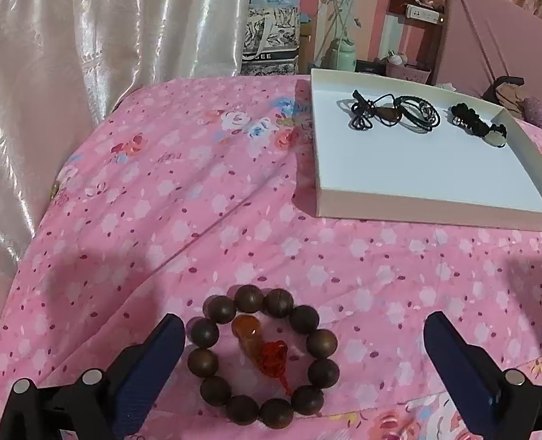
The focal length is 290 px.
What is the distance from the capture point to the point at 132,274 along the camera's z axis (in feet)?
0.645

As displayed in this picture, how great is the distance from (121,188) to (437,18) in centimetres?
134.8

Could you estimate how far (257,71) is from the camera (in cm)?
82.8

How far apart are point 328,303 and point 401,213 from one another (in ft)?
0.332

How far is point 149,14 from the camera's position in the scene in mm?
389

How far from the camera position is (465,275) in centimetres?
20.4

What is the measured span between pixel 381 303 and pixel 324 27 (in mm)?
1262

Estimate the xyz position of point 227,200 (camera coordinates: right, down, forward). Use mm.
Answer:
(-37, -17, 245)

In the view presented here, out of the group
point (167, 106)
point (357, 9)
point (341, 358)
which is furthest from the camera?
point (357, 9)

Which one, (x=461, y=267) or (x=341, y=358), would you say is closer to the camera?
(x=341, y=358)

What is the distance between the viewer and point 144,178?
265mm

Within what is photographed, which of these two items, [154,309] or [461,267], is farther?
[461,267]

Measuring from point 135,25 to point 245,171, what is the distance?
0.312 meters

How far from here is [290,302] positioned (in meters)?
0.185

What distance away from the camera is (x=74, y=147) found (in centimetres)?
31.2

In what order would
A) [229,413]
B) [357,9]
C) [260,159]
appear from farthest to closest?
[357,9]
[260,159]
[229,413]

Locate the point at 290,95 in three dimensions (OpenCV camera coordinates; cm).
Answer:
(2.2, -16.4, 36.2)

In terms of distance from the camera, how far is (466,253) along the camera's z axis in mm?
218

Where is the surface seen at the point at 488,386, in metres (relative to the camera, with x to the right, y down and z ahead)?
(0.058, 0.045, 0.053)

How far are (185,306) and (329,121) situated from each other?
0.264 m

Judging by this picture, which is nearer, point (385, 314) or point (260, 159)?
point (385, 314)

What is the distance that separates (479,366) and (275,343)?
0.127 m

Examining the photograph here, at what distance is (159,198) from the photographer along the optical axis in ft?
0.809
